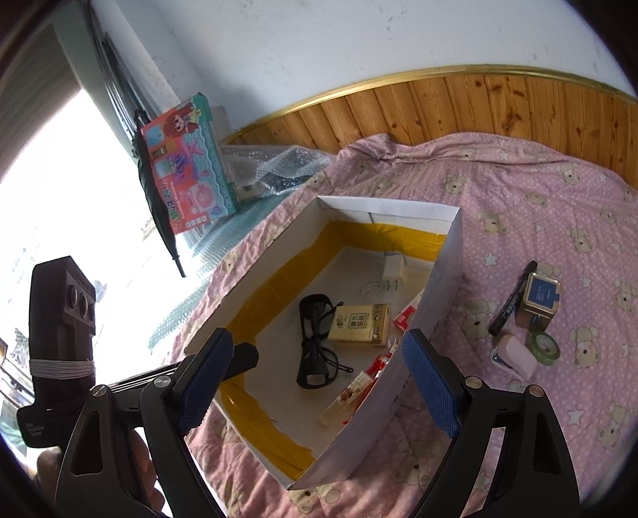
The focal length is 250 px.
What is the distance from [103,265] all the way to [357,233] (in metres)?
1.793

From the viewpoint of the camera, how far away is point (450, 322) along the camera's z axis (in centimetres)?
26.8

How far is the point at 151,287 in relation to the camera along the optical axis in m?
0.821

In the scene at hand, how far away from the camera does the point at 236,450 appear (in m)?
0.261

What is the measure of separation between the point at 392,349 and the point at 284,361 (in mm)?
161

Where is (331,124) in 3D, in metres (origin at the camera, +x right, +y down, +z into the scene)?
(0.048, -0.410, 0.640)

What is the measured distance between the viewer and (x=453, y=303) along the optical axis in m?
0.285

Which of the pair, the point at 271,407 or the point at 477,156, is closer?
the point at 271,407

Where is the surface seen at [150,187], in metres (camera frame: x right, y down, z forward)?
(-0.583, -0.271, 0.694)

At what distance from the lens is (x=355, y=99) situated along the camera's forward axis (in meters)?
0.532

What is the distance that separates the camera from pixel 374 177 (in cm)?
55.9

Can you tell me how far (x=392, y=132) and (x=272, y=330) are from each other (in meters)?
0.550

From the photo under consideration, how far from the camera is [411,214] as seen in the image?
27.9cm

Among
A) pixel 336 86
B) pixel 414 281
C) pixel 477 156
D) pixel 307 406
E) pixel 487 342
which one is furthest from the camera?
pixel 336 86

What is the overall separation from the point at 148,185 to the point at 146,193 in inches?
1.25

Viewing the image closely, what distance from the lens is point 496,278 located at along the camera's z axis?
0.271m

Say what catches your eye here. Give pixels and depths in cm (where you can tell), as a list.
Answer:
- white charger (393,268): 34.7 cm
- small tube (351,392): 25.1 cm
- white cardboard box (448,274): 22.7 cm
- black umbrella (158,203): 70.3 cm
- blue-lidded tin (538,300)
- colourful toy box (187,167): 76.1 cm

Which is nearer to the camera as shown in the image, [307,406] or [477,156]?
[307,406]
